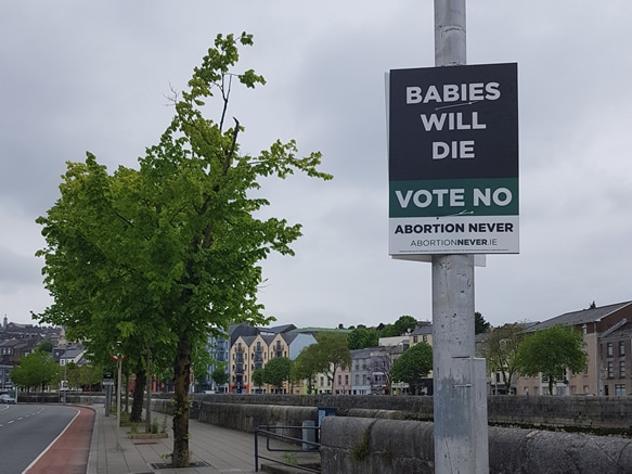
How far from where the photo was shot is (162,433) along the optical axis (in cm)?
3111

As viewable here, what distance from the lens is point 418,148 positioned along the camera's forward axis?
488 cm

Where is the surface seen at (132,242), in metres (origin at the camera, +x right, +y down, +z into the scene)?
(-4.11, 0.12, 18.34)

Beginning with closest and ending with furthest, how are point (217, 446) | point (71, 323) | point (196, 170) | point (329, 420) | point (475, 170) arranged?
point (475, 170) → point (329, 420) → point (196, 170) → point (217, 446) → point (71, 323)

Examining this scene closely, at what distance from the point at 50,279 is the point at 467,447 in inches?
1232

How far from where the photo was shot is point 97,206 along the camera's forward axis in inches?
757

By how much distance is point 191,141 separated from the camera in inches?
780

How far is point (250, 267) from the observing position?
19.1 metres

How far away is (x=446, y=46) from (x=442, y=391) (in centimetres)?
205

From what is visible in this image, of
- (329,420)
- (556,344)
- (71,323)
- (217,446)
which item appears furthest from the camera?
(556,344)

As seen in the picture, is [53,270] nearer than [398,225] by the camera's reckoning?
No

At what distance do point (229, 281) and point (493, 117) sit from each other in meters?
14.2

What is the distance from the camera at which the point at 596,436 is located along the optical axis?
6094 mm

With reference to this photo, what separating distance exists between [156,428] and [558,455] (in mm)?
27535

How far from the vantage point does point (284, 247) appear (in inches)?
765

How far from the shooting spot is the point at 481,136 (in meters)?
4.80

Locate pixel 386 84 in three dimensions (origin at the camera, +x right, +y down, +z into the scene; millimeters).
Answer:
(435, -944, 5048)

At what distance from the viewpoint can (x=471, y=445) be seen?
15.1 feet

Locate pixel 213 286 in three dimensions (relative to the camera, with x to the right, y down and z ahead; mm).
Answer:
(-2299, 1113, 18230)

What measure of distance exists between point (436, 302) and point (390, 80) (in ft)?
4.50

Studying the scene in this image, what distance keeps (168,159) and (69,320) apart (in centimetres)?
2009

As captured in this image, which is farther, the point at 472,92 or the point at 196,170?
the point at 196,170

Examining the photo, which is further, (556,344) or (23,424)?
(556,344)
